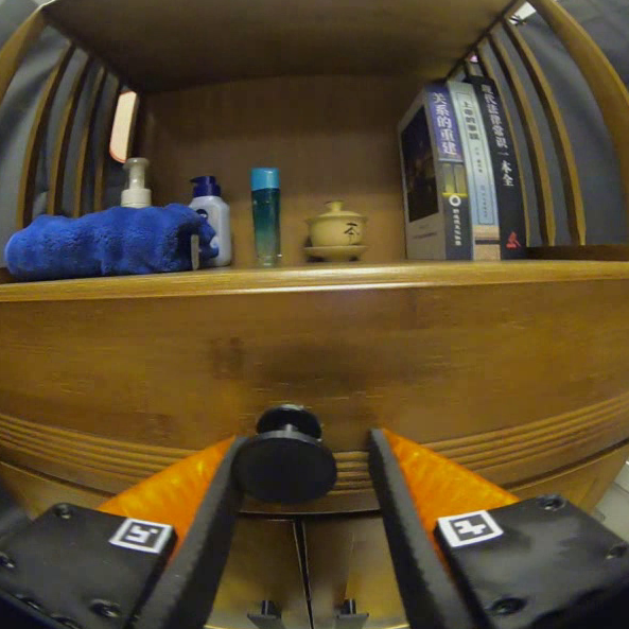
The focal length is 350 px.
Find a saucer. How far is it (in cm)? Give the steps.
Position in the image: (328, 252)
Endpoints: (306, 252), (362, 252)
Apparent size = 362 − 306 = 56 px
Actual size ≈ 7.4 cm
Distance from the camera = focal length × actual size ÷ apparent size = 350 × 7.4 ÷ 56 = 46.2 cm
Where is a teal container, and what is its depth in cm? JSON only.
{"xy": [262, 173], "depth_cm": 42.8}
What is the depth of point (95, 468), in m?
0.167
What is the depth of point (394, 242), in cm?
52.3
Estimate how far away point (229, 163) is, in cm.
50.2
